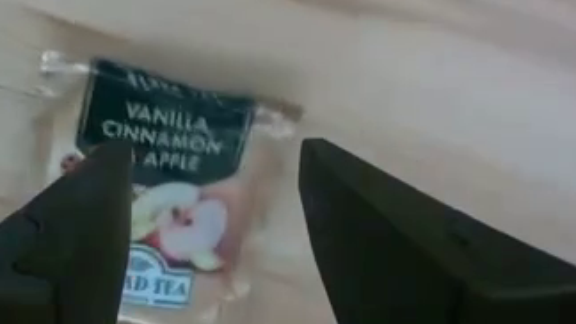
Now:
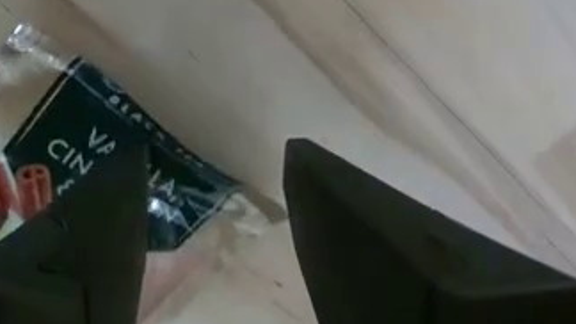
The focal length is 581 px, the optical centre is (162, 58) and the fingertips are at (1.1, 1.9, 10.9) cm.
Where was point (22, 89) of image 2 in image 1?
[66, 97]
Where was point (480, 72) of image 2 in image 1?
out of view
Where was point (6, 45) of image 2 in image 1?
[41, 71]
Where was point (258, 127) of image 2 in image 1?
[247, 52]
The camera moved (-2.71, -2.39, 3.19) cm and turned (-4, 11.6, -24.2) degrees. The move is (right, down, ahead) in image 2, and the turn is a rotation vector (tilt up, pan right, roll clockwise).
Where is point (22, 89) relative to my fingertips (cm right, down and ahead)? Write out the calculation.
In image 1: (66, 97)
Lens distortion: small
Without the rotation = (66, 97) rotated by (4, -11.6, 24.2) degrees = (-57, -12)
Parallax in y = -12 − 89 = -101 px
Pixels from centre = -12 − 58 = -70 px
Depth = (focal length × move down − pixels from centre × move ahead) ÷ parallax = (581 × (-2.39) − (-70) × 3.19) ÷ (-101) = (-1388.59 − (-223.3)) ÷ (-101) = -1165.29 ÷ (-101) = 11.5 cm
Right of the camera = (x − centre x) × depth ÷ focal length = (22 − 162) × 11.5 ÷ 581 = -2.8 cm
Down from the camera = (y − centre y) × depth ÷ focal length = (89 − 58) × 11.5 ÷ 581 = 0.6 cm
Offset = (right, down, depth) − fingertips = (-2.8, 0.6, 11.5) − (1.1, 1.9, 10.9) = (-3.9, -1.3, 0.6) cm
Between the fingers? maybe
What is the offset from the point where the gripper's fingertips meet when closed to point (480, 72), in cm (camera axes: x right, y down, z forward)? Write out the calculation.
In image 1: out of view, so can't triangulate
Depth by eye ≈ 12.3 cm
Right of the camera = (x − centre x) × depth ÷ focal length = (480 − 162) × 12.3 ÷ 581 = 6.7 cm
Down from the camera = (y − centre y) × depth ÷ focal length = (72 − 58) × 12.3 ÷ 581 = 0.3 cm
Offset = (right, down, depth) − fingertips = (6.7, 0.3, 12.3) − (1.1, 1.9, 10.9) = (5.6, -1.6, 1.4) cm
Between the fingers? no
